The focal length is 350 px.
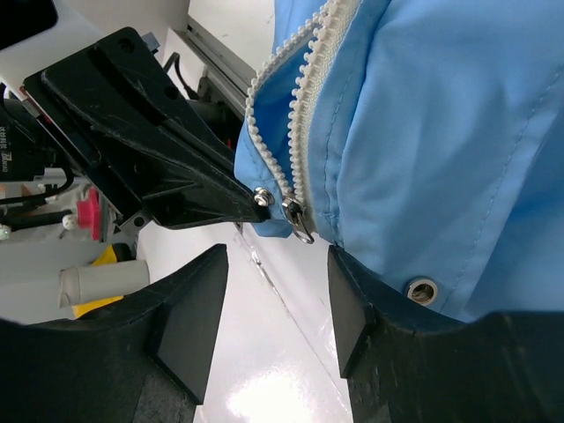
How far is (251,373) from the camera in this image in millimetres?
461

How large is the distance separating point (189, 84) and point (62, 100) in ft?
1.394

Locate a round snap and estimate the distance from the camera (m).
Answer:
(422,288), 0.133 m

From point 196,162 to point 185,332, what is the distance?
98 millimetres

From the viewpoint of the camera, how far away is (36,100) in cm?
16.6

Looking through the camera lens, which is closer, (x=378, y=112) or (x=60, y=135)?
(x=378, y=112)

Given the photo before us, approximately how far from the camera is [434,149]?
11.4cm

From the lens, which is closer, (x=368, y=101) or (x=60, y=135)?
(x=368, y=101)

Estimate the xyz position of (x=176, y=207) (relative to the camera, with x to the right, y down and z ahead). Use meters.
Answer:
(-0.068, -0.001, 0.207)

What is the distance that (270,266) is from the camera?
40.5 cm

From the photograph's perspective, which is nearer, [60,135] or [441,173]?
[441,173]

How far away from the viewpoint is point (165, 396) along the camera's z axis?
3.04 inches

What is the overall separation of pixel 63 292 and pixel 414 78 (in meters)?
0.830

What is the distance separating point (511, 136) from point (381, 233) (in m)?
0.052

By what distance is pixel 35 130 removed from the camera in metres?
0.223

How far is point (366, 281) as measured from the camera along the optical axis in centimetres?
10.2

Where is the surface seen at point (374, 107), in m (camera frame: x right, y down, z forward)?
(0.027, -0.033, 0.112)

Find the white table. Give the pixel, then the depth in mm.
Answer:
(282, 362), 400 mm

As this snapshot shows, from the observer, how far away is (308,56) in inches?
4.43
